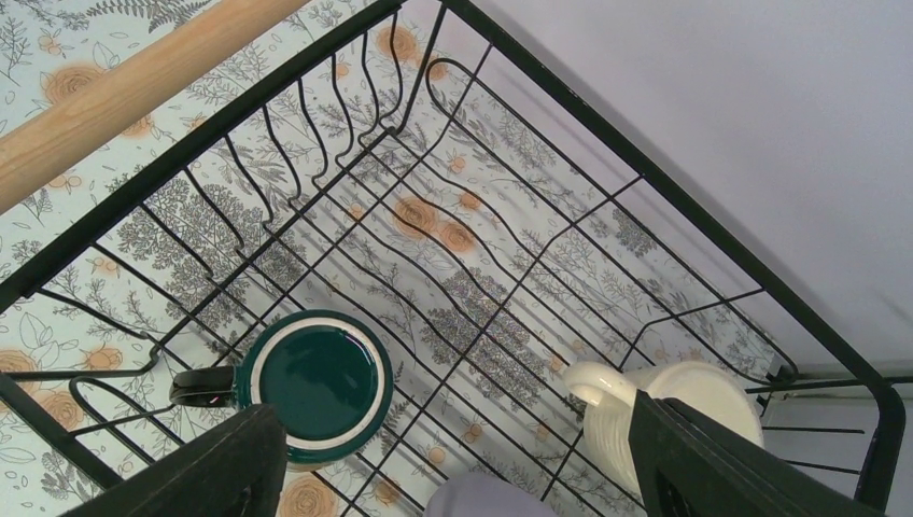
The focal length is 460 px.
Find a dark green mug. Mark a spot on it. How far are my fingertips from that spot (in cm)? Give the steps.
Where the fingertips would meet: pixel (467, 427), depth ≈ 9.5 cm
Dark green mug: pixel (314, 371), depth ≈ 24.7 cm
Ahead = object depth − fingertip depth = 24.7 − 9.5 = 15.2 cm
Right of the fingertips ≈ -7.9 cm
Down from the fingertips ≈ 2.4 cm
Straight-line distance = √(ahead² + right² + down²) = √(15.2² + (-7.9)² + 2.4²) = 17.3 cm
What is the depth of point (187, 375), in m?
0.26
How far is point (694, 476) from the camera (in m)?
0.08
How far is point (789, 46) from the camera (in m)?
0.28
